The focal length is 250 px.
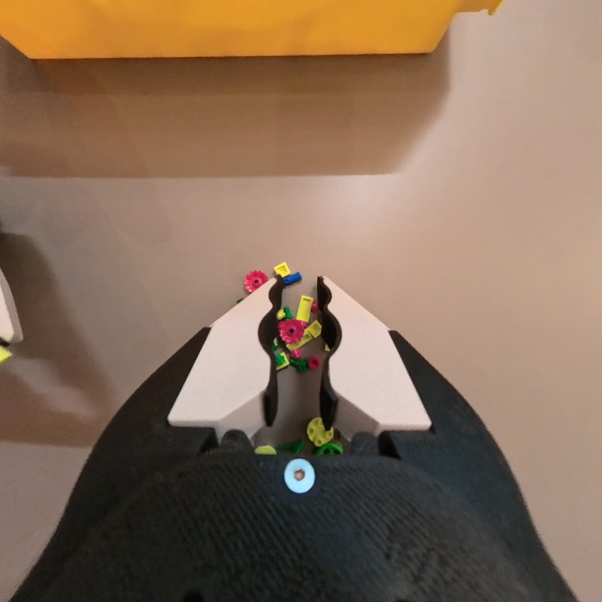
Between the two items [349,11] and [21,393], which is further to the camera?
[21,393]

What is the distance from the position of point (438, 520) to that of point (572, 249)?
199mm

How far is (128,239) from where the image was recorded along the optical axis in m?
0.16

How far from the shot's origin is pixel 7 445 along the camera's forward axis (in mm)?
158

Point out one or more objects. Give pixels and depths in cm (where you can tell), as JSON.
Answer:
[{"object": "yellow bin", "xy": [228, 29], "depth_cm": 14.8}, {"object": "lime square plate", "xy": [282, 269]}]

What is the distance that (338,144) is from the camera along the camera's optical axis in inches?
6.46

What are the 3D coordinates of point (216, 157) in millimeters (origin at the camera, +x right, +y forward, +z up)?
(-55, 165, 93)

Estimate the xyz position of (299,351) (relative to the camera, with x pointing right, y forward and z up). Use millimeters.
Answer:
(-1, 153, -31)

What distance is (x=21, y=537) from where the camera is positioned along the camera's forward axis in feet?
0.51

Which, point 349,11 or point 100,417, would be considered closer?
point 349,11

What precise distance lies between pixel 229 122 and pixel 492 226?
0.597 feet

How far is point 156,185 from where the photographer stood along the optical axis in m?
0.16

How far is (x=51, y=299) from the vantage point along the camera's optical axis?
0.16 meters

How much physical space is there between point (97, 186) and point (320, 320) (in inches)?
6.63

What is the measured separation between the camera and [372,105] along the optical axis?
0.17m

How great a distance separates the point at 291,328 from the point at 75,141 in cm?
18.7

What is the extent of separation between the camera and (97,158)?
0.542 feet
